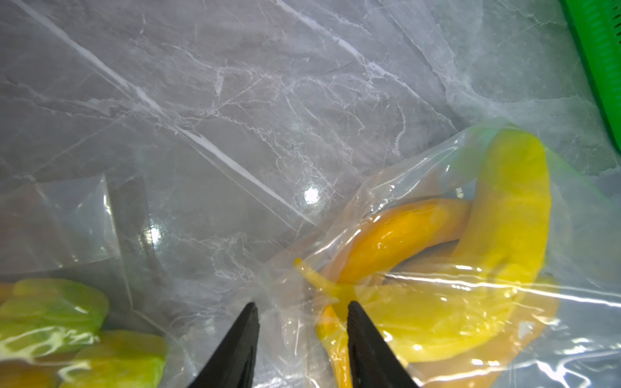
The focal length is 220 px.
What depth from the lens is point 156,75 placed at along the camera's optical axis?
0.471 ft

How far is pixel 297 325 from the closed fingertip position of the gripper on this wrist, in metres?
0.064

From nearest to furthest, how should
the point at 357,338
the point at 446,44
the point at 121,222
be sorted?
the point at 357,338, the point at 121,222, the point at 446,44

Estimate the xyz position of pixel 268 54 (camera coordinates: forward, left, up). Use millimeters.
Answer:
(162, 27, 94)

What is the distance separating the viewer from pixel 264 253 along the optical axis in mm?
148

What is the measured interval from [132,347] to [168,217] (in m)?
0.064

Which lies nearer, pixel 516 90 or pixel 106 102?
pixel 106 102

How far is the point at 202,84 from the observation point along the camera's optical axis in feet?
0.491

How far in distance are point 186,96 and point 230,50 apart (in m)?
0.044

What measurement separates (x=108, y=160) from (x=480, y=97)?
30.0 centimetres

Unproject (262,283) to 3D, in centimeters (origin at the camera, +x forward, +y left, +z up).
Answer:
(14.6, 2.8, -5.8)

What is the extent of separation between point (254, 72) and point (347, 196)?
110 millimetres

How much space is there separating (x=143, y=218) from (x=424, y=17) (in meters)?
0.272

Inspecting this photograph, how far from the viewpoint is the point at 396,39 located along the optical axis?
0.616 ft

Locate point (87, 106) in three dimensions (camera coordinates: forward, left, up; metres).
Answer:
(0.134, 0.133, 0.048)

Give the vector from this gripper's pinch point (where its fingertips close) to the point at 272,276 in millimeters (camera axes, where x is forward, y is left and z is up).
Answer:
(53, 22, -5)

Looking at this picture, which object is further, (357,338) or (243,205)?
(243,205)

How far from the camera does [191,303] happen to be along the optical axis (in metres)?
0.136

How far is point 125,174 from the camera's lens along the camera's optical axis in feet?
0.441

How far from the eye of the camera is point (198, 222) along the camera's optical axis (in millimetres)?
141

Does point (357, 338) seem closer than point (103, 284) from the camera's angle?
Yes

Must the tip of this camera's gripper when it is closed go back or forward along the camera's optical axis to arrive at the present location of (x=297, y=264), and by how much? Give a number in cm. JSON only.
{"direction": "forward", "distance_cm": 5.7}

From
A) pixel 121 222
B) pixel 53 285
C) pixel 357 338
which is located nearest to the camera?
pixel 357 338

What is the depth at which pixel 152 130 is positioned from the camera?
0.460ft

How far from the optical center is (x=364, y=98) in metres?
0.176

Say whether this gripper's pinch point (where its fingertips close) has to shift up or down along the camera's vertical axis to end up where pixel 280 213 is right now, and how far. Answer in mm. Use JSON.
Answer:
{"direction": "up", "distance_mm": 35}
